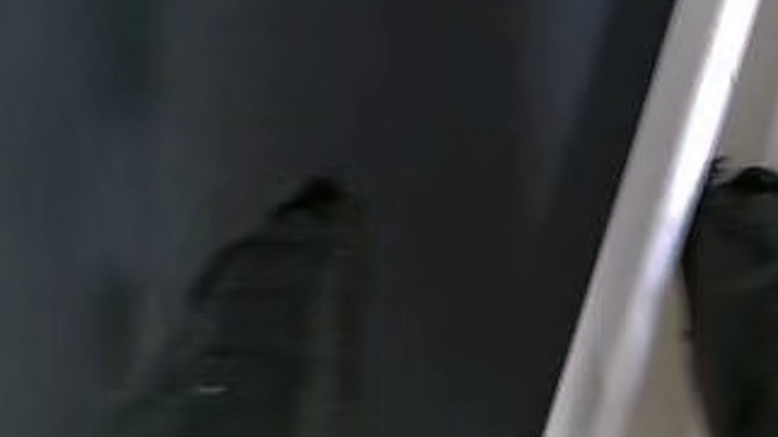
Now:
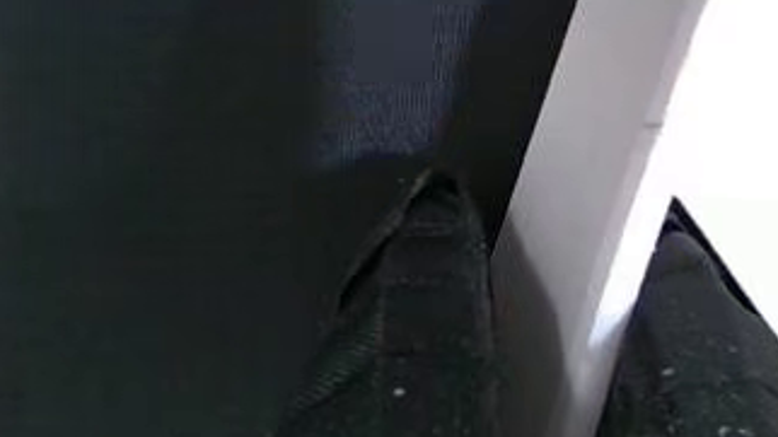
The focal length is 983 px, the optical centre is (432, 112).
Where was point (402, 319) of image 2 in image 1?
on the gripper
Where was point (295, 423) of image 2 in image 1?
on the gripper
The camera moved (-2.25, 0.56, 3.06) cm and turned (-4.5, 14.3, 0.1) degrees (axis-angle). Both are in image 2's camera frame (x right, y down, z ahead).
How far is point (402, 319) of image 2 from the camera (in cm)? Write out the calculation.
Same point in image 1: it moves with the camera, so can't triangulate
Depth by eye ≈ 7.2 cm
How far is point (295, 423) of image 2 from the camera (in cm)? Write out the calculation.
Same point in image 1: it moves with the camera, so can't triangulate
Depth by eye ≈ 6.6 cm
